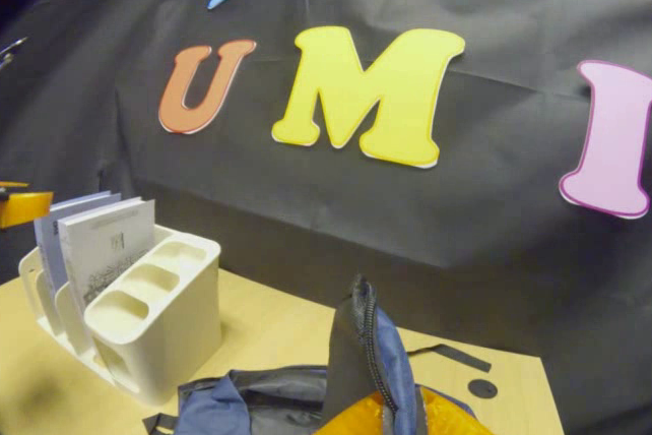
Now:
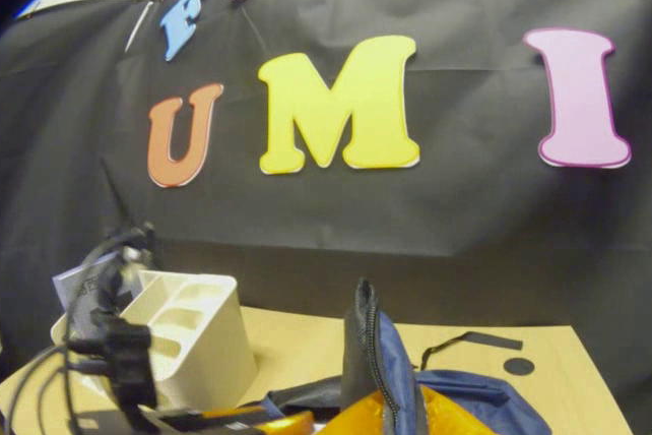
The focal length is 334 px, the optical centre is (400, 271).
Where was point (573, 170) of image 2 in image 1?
[587, 210]
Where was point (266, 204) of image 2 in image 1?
[268, 172]
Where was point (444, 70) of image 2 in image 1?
[486, 79]
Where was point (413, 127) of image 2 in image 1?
[439, 129]
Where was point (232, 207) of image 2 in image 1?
[232, 170]
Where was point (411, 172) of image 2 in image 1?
[425, 174]
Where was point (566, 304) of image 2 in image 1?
[541, 337]
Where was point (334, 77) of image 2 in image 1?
[371, 60]
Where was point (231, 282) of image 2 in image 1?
[215, 248]
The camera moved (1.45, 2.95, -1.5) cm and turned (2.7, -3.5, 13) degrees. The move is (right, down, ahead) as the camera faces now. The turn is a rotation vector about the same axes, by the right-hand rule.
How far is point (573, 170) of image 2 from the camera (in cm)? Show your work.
Match in image 1: (587, 210)
Lens distortion: too large to triangulate
Depth ≈ 47.9 cm
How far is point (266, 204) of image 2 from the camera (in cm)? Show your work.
Match in image 1: (268, 172)
Lens distortion: too large to triangulate
Depth ≈ 68.5 cm
